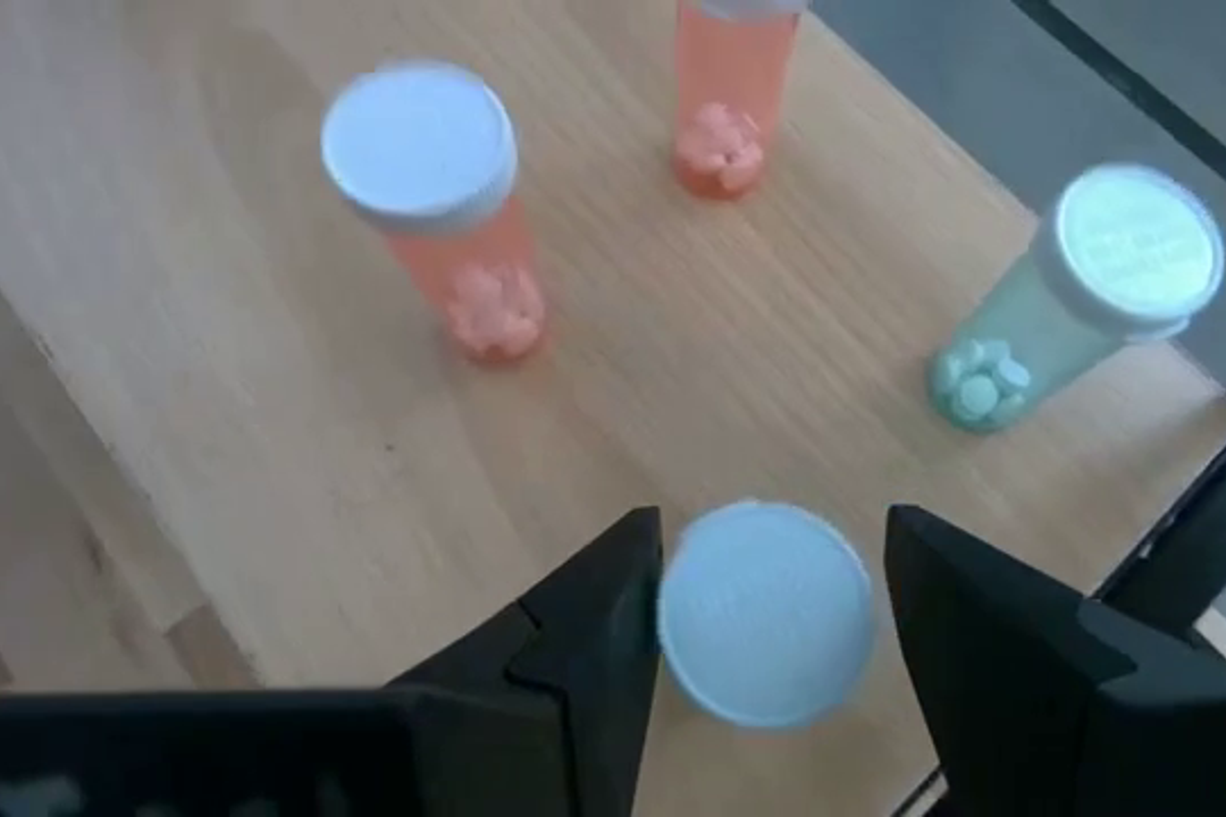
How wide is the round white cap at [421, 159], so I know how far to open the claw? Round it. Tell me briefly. Probably around 3cm.
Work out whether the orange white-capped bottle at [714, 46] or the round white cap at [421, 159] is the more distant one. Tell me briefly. The more distant is the orange white-capped bottle.
